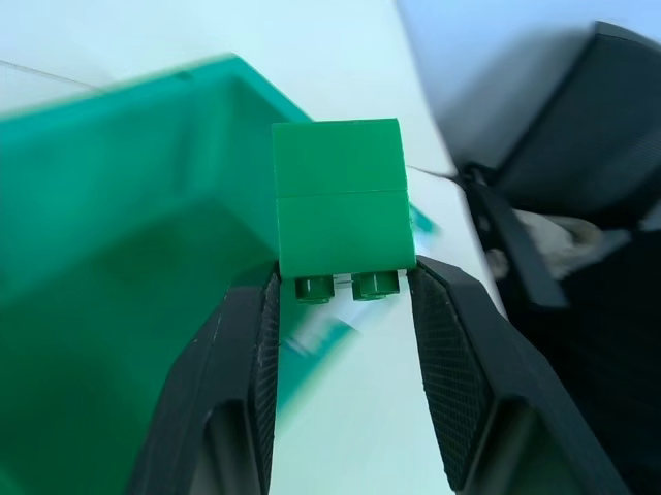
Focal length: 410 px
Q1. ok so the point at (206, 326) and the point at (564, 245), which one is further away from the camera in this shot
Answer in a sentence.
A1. I think the point at (564, 245).

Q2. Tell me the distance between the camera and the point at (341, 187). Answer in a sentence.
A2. It's about 94 mm away.

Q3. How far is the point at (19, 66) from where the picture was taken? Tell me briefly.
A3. About 268 mm from the camera.

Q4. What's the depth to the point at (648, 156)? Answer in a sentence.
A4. It's 794 mm away.

